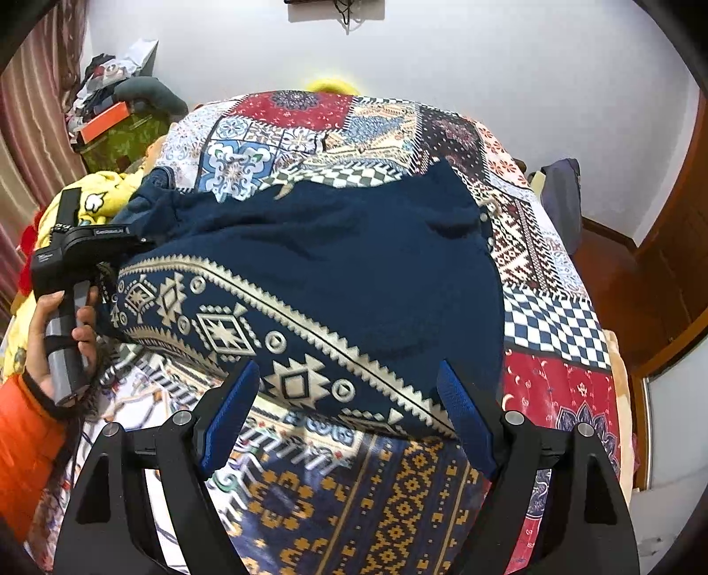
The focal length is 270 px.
Q: Tell me the distance between the patchwork bedspread at (553, 318) and the navy garment at (354, 264).
[A] 0.725 m
[B] 0.223 m
[C] 0.123 m
[D] 0.402 m
A: B
Q: how far between the spot at pixel (287, 471) and the spot at pixel (128, 272)
[A] 0.467 m
[B] 0.214 m
[C] 0.098 m
[D] 1.017 m
A: B
Q: From this vantage point, how far off is the patchwork bedspread at (553, 318)?
[A] 0.049 m
[B] 0.230 m
[C] 0.107 m
A: B
Q: What's the z-distance of the spot at pixel (302, 230) from the camera?
[A] 0.203 m
[B] 0.110 m
[C] 0.375 m
[D] 0.691 m
A: A
Q: I need to know which is nearer the camera, the spot at pixel (310, 119) or the spot at pixel (128, 272).
[A] the spot at pixel (128, 272)
[B] the spot at pixel (310, 119)
A: A
